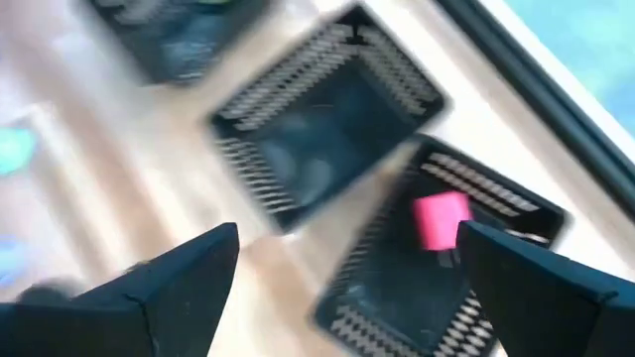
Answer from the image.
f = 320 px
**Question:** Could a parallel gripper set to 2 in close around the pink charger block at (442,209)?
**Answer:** Yes

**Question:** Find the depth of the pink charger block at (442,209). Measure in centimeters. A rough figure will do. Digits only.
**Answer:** 23

